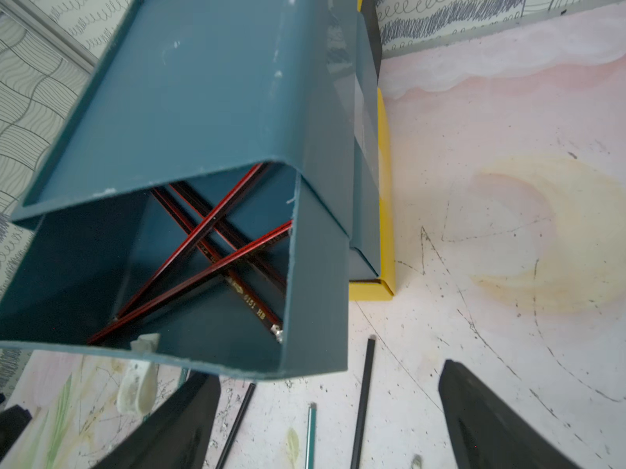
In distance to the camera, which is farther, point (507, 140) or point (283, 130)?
point (507, 140)

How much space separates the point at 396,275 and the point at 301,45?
0.23m

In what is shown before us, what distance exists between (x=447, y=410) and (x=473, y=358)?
168mm

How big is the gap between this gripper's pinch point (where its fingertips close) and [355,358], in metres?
0.19

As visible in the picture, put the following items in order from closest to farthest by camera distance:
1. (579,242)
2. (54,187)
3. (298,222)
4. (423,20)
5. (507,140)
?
(298,222) → (54,187) → (579,242) → (507,140) → (423,20)

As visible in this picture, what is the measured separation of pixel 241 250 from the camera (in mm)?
159

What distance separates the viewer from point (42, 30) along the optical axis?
1.759 feet

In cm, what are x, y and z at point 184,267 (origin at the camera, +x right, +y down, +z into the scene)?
(-8.6, 2.1, 18.4)

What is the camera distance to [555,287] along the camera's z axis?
0.22m

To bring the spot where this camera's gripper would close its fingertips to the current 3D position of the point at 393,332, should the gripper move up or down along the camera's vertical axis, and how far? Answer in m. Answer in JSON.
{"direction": "down", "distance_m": 0.042}

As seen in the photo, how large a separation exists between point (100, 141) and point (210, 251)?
8.3 cm

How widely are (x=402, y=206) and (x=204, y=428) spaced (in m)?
0.27

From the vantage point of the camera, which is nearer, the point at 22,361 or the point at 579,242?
the point at 579,242

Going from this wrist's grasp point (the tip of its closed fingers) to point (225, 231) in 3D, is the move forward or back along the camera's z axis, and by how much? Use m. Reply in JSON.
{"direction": "forward", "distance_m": 0.079}

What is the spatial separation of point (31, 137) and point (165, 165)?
66.7 centimetres

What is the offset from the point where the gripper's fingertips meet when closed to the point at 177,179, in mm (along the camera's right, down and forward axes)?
(-58, -69, 8)

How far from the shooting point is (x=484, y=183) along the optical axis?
0.893 ft

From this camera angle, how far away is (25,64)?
529 mm

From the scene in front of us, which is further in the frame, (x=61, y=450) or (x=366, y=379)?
(x=61, y=450)

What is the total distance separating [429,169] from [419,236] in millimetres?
80

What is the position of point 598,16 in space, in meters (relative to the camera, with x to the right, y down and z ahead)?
(0.332, -0.236, 0.281)

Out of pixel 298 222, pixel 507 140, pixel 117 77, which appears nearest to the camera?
pixel 298 222

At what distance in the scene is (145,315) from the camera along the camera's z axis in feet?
0.58

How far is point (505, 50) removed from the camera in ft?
1.04

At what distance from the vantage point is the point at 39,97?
1.793 ft

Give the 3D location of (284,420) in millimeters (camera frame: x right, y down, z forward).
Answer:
(-29, 179, 276)

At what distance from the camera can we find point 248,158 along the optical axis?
89 millimetres
